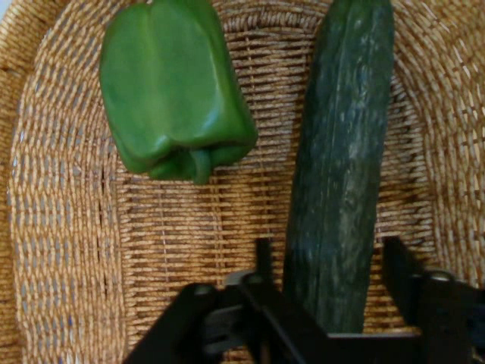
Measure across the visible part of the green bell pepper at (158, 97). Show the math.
True span ≈ 6.1 cm
Endpoints: (107, 115), (234, 71)
Apparent span = √((234 − 107)² + (115 − 71)²) = 134 px
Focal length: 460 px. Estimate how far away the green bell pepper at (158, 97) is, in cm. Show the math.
Distance from the camera = focal length × true span ÷ apparent span = 460 × 6.1 ÷ 134 = 20.9 cm
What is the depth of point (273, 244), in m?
0.25
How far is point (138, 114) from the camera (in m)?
0.20
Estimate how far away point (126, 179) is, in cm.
27.3
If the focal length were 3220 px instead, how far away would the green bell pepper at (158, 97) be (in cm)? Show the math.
Distance from the camera = focal length × true span ÷ apparent span = 3220 × 6.1 ÷ 134 = 146.6 cm
